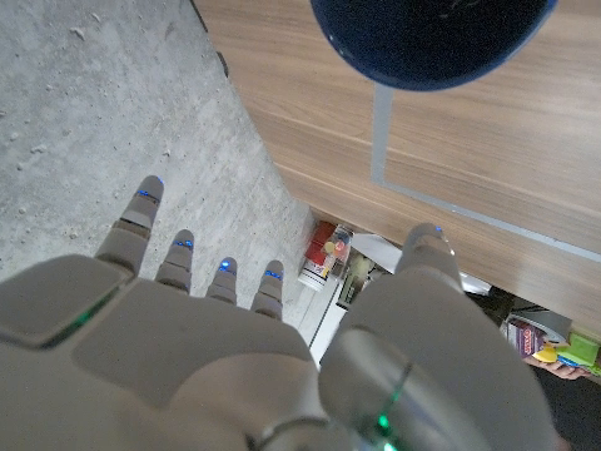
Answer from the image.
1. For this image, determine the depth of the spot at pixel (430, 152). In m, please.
The distance from the camera to the spot at pixel (430, 152) is 0.341 m.
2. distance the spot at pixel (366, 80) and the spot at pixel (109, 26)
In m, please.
In the real scene, the spot at pixel (366, 80) and the spot at pixel (109, 26) are separated by 0.249 m, point to point.
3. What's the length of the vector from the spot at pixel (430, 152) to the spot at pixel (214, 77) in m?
In the real scene, the spot at pixel (430, 152) and the spot at pixel (214, 77) are separated by 0.296 m, point to point.
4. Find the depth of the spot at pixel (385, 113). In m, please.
The spot at pixel (385, 113) sits 0.318 m from the camera.
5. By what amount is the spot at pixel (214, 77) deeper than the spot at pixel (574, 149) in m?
With the spot at pixel (574, 149) set to zero depth, the spot at pixel (214, 77) sits at 0.130 m.
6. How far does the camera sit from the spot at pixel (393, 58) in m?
Along the camera's viewing axis, the spot at pixel (393, 58) is 0.138 m out.
